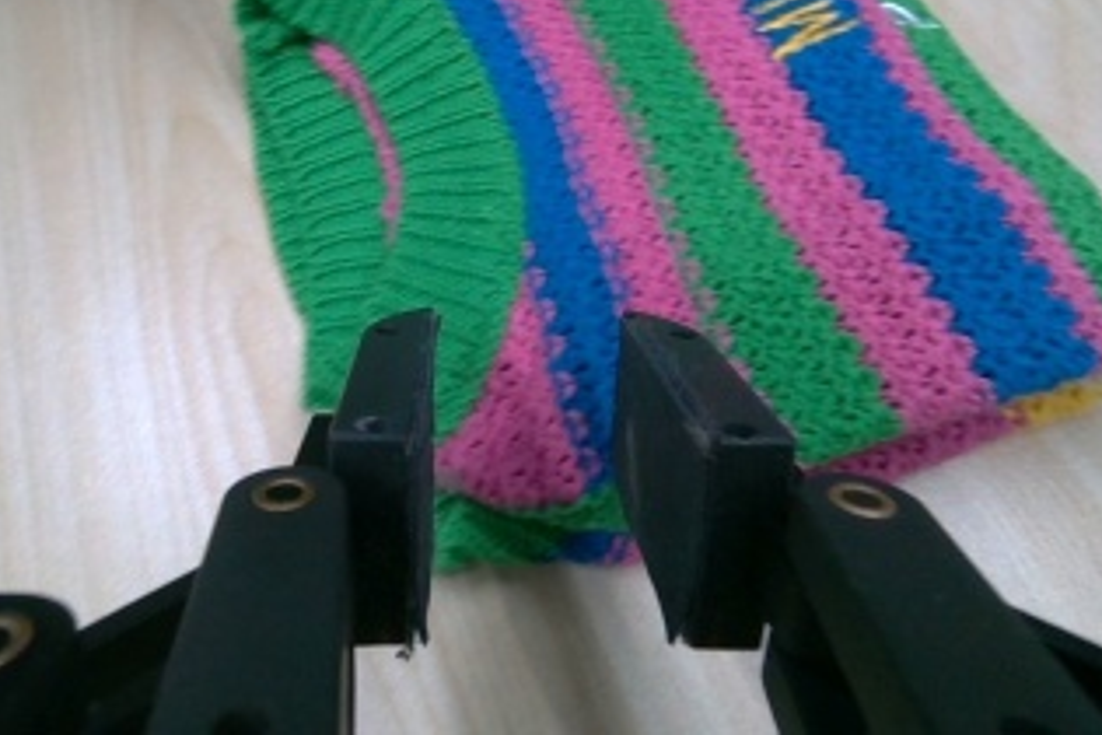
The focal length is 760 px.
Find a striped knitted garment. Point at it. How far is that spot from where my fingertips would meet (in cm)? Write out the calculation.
Where the fingertips would meet: at (510, 359), depth ≈ 11.2 cm
Striped knitted garment: at (617, 103), depth ≈ 14.4 cm
Ahead = object depth - fingertip depth = 14.4 - 11.2 = 3.2 cm
Right of the fingertips ≈ 2.3 cm
Down from the fingertips ≈ -4.7 cm
Total distance = √(ahead² + right² + down²) = √(3.2² + 2.3² + (-4.7)²) = 6.1 cm
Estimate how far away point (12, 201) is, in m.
0.170
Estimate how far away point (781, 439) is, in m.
0.068
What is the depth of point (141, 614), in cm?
6.4
